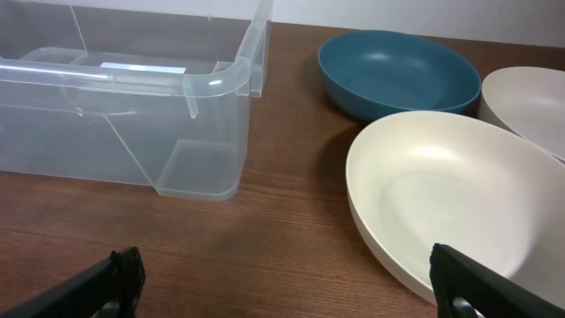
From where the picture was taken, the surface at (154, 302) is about 20.6 cm away.
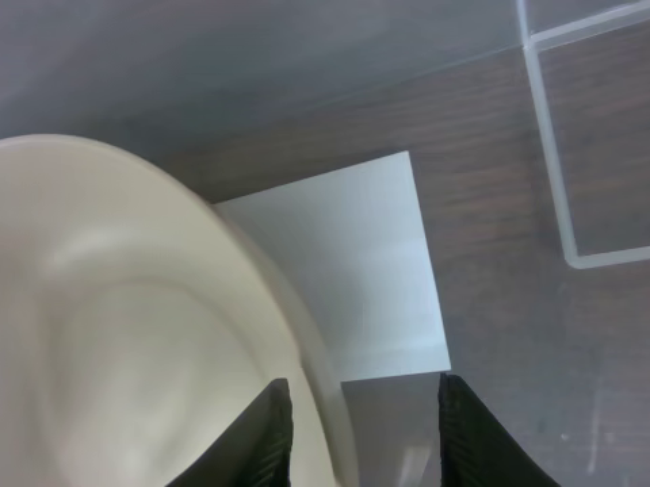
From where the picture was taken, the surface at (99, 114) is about 19.9 cm away.
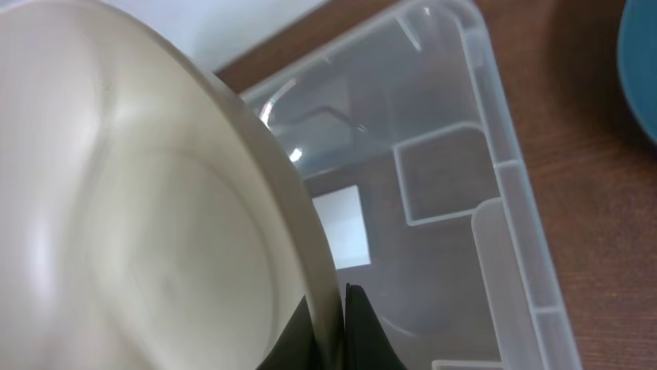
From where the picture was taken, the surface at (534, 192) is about 23.1 cm away.
